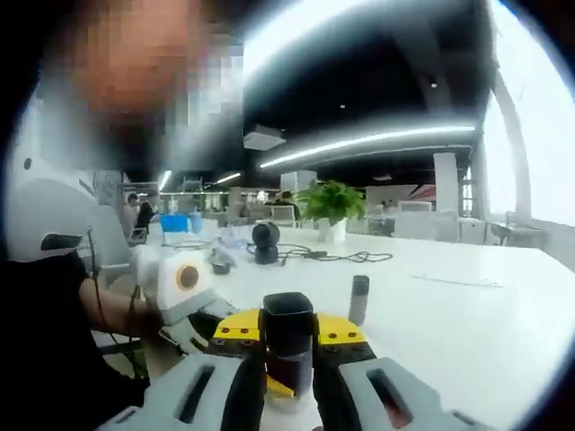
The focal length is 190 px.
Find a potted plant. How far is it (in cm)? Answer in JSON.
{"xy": [330, 202], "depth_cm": 87.2}
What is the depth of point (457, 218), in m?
0.912
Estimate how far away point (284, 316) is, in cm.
9.6
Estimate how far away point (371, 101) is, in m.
2.440
